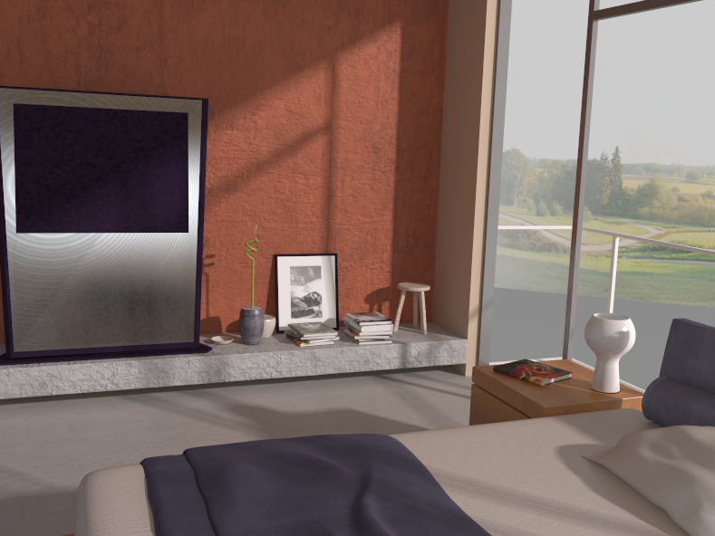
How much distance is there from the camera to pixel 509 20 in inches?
211

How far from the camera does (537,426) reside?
3.10m

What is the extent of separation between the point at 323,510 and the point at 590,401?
161 centimetres

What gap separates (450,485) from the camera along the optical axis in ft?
8.34

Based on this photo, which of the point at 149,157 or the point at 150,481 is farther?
the point at 149,157

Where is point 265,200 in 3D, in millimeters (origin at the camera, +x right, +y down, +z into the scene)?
(-639, -469, 5608)

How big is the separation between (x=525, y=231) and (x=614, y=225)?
2.42 meters

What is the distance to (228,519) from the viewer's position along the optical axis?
2227mm

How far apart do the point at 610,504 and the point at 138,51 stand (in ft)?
13.4

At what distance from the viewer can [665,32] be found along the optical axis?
20.3 m

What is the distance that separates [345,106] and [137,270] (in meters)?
1.87

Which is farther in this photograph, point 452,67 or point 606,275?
point 606,275

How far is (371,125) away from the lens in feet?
19.0

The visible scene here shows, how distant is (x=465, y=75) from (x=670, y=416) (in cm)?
328

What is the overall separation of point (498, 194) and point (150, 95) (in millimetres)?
2382

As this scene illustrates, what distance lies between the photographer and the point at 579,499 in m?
2.47

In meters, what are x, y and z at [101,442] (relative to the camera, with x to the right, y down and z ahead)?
(-1.35, 0.92, 4.33)

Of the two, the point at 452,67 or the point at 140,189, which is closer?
the point at 140,189

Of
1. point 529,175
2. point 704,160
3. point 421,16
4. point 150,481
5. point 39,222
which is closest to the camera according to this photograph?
point 150,481

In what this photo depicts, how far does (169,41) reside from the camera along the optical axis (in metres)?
5.23

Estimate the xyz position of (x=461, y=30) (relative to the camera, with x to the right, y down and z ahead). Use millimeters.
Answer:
(742, -1692, 5667)

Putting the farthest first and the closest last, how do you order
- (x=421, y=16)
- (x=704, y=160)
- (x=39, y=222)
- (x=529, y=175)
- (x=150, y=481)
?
(x=529, y=175)
(x=704, y=160)
(x=421, y=16)
(x=39, y=222)
(x=150, y=481)

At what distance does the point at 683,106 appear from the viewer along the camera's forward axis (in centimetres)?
2042
